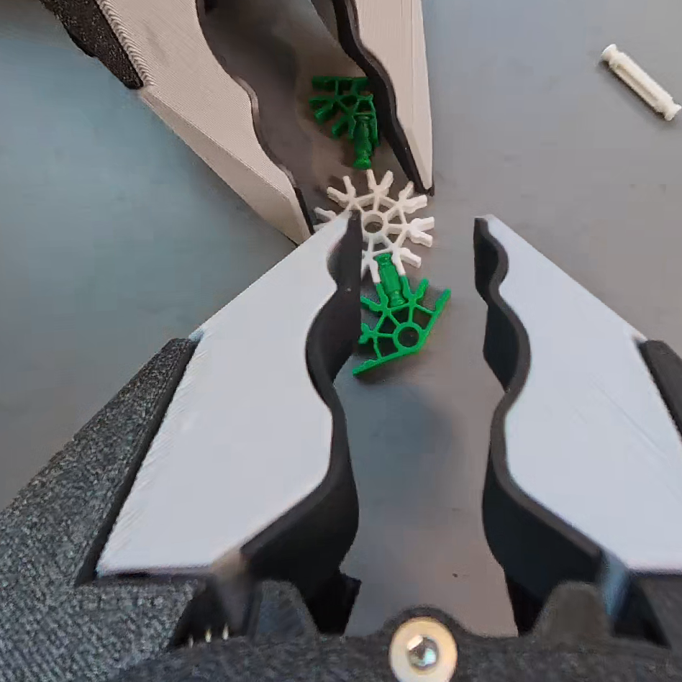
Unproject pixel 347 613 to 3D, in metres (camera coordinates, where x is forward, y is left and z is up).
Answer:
(0.164, -0.004, -0.072)

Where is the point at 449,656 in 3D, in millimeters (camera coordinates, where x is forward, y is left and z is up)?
(55, -11, -28)

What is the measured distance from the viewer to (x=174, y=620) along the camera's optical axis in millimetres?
64

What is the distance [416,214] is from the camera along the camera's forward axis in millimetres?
184

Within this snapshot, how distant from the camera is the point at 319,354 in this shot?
9.8cm

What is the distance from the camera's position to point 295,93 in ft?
0.653

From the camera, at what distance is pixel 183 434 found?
0.274 ft

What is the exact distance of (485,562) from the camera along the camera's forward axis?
6.35 inches

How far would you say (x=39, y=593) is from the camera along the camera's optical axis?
6.8 centimetres

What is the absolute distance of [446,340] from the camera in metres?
0.175

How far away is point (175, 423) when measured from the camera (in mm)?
85
